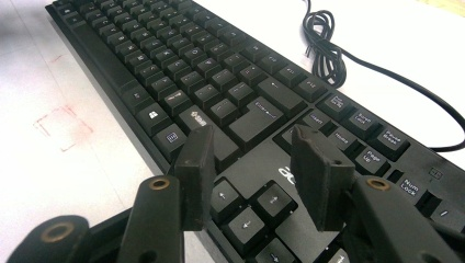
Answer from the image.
Question: Estimate depth: the arrow keys @ <258, 199>. Measure in centimetres. No need to be exact. Just the number.
Answer: 12

Question: How far off is the keyboard @ <181, 54> from whoever took this picture in centimetres? No need to be exact. Just the number.
Answer: 20

